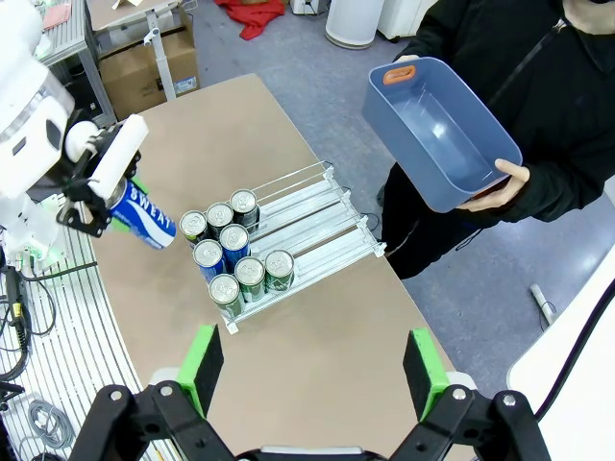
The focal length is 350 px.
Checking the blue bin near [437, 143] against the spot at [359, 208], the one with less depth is the blue bin near [437, 143].
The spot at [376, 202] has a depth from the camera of 189.1cm.
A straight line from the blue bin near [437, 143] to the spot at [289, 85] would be 177.3cm long.
